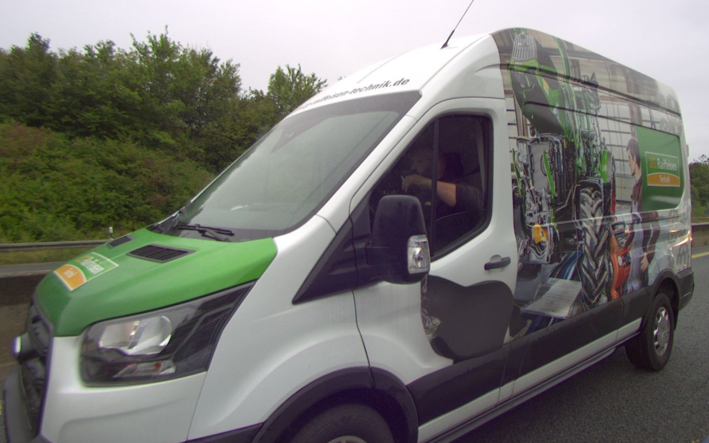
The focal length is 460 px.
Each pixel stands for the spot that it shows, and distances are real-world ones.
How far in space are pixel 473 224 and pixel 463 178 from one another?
0.93 feet

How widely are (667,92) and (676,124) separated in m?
0.33

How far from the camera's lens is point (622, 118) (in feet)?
11.8

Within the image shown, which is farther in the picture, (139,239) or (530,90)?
(530,90)

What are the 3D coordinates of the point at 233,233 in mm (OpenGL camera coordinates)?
(-590, -55, -2251)

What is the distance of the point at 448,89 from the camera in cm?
241

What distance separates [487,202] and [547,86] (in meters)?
1.00

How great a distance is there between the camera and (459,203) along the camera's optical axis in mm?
2540

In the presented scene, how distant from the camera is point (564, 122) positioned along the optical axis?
9.82 ft

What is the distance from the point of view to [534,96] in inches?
110

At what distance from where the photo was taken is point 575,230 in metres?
3.02

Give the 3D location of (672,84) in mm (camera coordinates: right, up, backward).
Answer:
(3252, 1347, -4540)

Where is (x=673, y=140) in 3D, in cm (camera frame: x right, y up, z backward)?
(309, 75, -432)

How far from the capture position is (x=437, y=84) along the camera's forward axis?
2437 millimetres

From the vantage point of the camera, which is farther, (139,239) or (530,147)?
(530,147)

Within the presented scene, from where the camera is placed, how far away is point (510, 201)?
8.69 ft

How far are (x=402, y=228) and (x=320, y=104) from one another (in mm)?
1087

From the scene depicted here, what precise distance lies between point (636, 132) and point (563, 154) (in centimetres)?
126

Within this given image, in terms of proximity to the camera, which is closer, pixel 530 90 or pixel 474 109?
pixel 474 109

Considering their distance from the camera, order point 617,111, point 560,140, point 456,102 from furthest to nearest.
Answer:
point 617,111 > point 560,140 > point 456,102

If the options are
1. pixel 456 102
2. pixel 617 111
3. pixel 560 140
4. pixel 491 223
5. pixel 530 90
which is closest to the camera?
pixel 456 102

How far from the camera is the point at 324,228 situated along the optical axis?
3.97 meters

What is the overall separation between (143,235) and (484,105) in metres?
2.04
